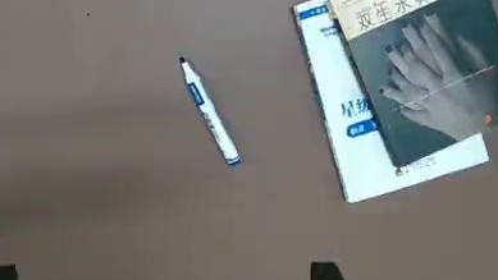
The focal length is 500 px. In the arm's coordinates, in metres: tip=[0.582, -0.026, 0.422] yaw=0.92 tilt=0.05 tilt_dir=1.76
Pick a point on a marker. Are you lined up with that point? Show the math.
Marker: pixel (208, 109)
Spot straight below the gripper: (176, 113)
Gap right in the picture ≈ 0.035 m
Gap up in the picture ≈ 0.005 m
Picture right, in the arm's axes = (cos(yaw), sin(yaw)) = (cos(0.92), sin(0.92)) = (0.606, 0.796)
Picture up, in the arm's axes = (-sin(yaw), cos(yaw)) = (-0.796, 0.606)
Move = gap right × picture right + gap up × picture up = 0.035 × (0.606, 0.796) + 0.005 × (-0.796, 0.606) = (0.017, 0.031) m
Target = tip + move = (0.582, -0.026) + (0.017, 0.031) = (0.599, 0.005) m
Distance to move = √(0.017² + 0.031²) = 0.035 m
Lined up (within 0.02 m)? 0.035 ≥ 0.02, so no
